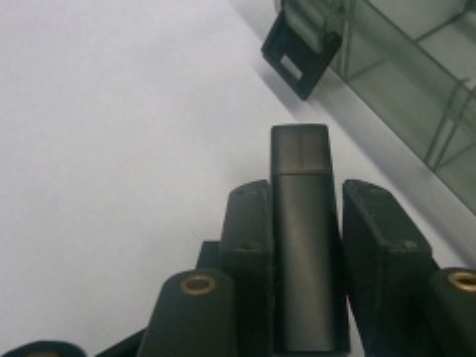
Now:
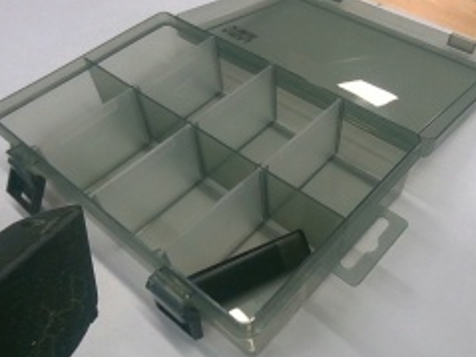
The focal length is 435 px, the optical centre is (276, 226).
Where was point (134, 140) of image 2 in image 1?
[451, 4]
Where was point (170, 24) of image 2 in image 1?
out of view
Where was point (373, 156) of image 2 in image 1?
out of view
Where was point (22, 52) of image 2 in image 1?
out of view
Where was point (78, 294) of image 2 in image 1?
on the gripper
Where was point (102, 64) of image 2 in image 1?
out of view
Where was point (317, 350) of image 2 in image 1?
out of view
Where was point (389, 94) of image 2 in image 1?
out of view
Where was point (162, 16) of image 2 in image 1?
out of view
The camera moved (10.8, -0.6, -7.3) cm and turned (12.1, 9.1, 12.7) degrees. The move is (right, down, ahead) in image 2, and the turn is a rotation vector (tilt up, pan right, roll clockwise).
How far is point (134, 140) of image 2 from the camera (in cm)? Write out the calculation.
Match in image 1: (451, 4)
Lens distortion: small
With the camera's turn undone = (451, 4) rotated by (-12.1, -9.1, -12.7) degrees = (328, 94)
Shift in x = 328 - 134 = 194 px
Pixels from centre = 328 - 276 = 52 px
Depth = (focal length * move right - pixels from centre * move ahead) / shift = (435 * 10.8 - 52 * (-7.3)) / 194 = (4698 - (-379.6)) / 194 = 5077.6 / 194 = 26.2 cm
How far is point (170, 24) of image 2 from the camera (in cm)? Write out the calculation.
Match in image 1: out of view, so can't triangulate
Depth by eye ≈ 28.9 cm
